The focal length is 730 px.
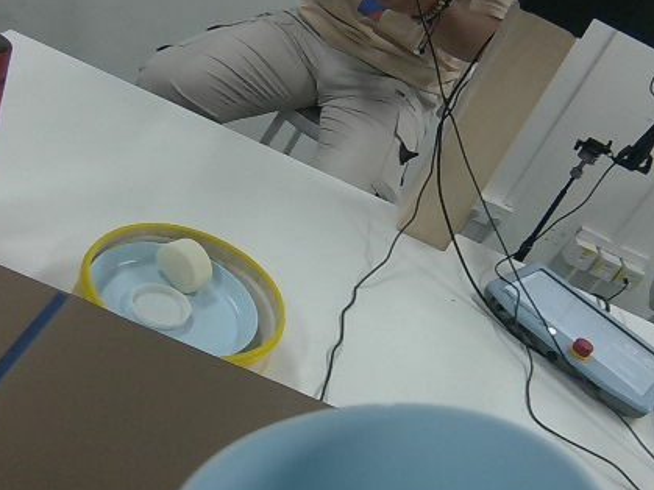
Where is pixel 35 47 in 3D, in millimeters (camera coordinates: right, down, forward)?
(-479, -324, 1203)

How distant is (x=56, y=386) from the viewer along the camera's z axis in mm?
532

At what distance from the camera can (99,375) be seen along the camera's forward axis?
0.557m

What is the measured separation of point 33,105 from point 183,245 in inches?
16.71

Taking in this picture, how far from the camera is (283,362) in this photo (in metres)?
0.823

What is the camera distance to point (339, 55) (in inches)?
59.32

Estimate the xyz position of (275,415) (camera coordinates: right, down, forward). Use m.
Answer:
(-0.043, 0.142, 0.598)

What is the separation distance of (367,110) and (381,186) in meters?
0.179

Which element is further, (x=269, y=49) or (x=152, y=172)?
(x=269, y=49)

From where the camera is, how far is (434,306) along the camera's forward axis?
107.5 centimetres

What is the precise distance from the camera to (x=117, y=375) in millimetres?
564

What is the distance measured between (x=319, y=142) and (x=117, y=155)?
0.524 meters

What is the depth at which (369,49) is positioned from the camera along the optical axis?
149.2cm

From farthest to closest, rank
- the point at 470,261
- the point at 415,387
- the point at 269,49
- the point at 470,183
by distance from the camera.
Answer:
the point at 269,49, the point at 470,261, the point at 470,183, the point at 415,387

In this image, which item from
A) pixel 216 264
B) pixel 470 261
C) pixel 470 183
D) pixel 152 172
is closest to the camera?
pixel 216 264

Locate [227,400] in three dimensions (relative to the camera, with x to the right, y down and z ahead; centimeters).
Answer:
(-8.2, 12.7, 59.1)

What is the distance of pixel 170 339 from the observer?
2.037 feet

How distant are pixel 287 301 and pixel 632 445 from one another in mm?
519

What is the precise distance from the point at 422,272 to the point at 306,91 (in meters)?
0.579

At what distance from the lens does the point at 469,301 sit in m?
1.127

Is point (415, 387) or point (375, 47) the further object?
point (375, 47)

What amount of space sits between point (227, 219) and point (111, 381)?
486 millimetres
